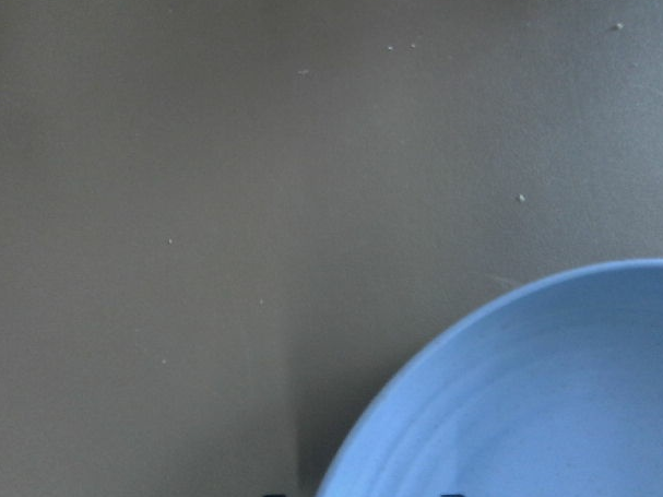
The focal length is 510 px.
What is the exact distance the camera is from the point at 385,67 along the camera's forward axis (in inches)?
7.05

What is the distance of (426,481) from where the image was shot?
167 mm

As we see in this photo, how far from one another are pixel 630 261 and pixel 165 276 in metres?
0.158

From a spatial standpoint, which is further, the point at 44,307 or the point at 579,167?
the point at 579,167

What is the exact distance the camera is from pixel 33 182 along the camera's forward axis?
0.543 ft

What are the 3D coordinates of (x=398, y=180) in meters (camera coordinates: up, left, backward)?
(0.024, -0.023, -0.177)

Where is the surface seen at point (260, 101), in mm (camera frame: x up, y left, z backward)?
(51, 24, -174)

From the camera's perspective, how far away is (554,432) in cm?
17.5

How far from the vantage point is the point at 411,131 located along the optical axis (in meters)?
0.179

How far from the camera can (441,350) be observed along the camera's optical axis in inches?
6.49

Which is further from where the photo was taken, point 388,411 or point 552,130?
point 552,130

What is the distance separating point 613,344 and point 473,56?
0.368 ft

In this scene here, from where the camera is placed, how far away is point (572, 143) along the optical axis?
7.26 inches

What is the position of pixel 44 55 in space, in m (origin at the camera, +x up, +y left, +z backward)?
(0.064, 0.096, -0.168)

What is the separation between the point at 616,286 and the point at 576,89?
0.073m

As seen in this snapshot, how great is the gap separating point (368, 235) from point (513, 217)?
2.07 inches

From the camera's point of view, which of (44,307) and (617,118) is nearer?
(44,307)

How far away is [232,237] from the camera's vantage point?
6.73 inches

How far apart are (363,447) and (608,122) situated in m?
0.145

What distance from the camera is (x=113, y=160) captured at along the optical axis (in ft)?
0.553
